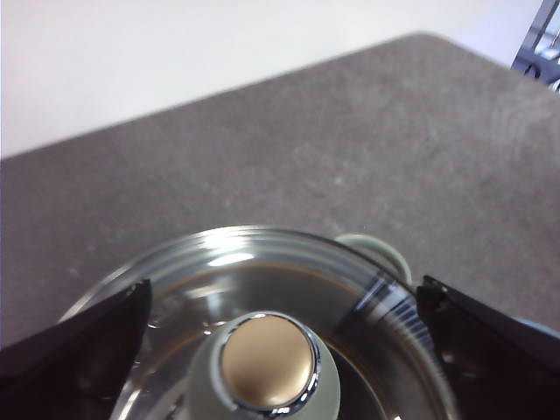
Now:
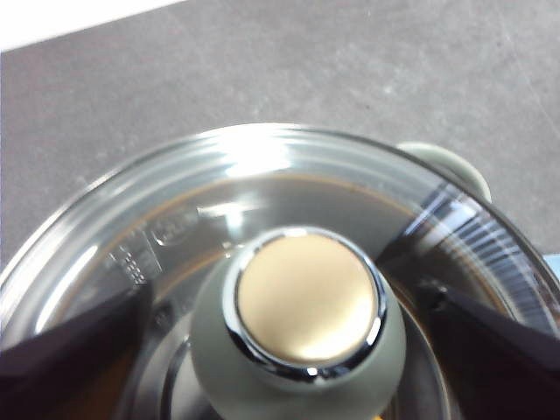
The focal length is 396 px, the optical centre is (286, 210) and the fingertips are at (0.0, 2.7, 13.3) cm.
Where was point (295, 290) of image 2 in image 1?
[260, 357]
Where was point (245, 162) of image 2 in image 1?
[222, 257]
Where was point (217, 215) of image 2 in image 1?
[200, 301]
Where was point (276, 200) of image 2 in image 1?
[246, 286]
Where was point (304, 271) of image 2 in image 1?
[266, 343]
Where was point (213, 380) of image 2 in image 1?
out of view
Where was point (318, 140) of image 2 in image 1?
[278, 237]
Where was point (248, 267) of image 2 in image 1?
[227, 342]
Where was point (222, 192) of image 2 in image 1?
[204, 282]
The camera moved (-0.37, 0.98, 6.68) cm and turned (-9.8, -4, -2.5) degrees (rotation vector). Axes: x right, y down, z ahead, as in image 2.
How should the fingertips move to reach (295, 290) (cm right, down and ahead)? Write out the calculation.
In image 1: (260, 357)
Lens distortion: small
Without the rotation = (260, 357) rotated by (9.8, 4, 2.5) degrees = (284, 283)
Parallax in x = 284 − 295 = -11 px
Pixels from centre = 284 − 286 = -2 px
Depth = (focal length × move right − pixels from centre × move ahead) / parallax = (396 × (-0.37) − (-2) × 6.68) / (-11) = (-146.52 − (-13.36)) / (-11) = -133.16 / (-11) = 12.1 cm
Right of the camera = (x − centre x) × depth / focal length = (295 − 286) × 12.1 / 396 = 0.3 cm
Down from the camera = (y − centre y) × depth / focal length = (290 − 210) × 12.1 / 396 = 2.4 cm
Offset = (right, down, depth) − fingertips = (0.3, 2.4, 12.1) − (0.0, 2.7, 13.3) = (0.3, -0.3, -1.2) cm
Would closing now pinch that exact spot? yes
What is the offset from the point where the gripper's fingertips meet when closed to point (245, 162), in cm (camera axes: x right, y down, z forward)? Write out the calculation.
In image 1: (222, 257)
Lens distortion: small
Without the rotation = (222, 257) rotated by (9.8, 4, 2.5) degrees = (250, 187)
Parallax in y = 187 − 162 = 25 px
Pixels from centre = 187 − 210 = -23 px
Depth = (focal length × move down − pixels from centre × move ahead) / parallax = (396 × 0.98 − (-23) × 6.68) / 25 = (388.08 − (-153.64)) / 25 = 541.72 / 25 = 21.7 cm
Right of the camera = (x − centre x) × depth / focal length = (245 − 286) × 21.7 / 396 = -2.2 cm
Down from the camera = (y − centre y) × depth / focal length = (162 − 210) × 21.7 / 396 = -2.6 cm
Offset = (right, down, depth) − fingertips = (-2.2, -2.6, 21.7) − (0.0, 2.7, 13.3) = (-2.2, -5.3, 8.4) cm
Would closing now pinch that exact spot? no
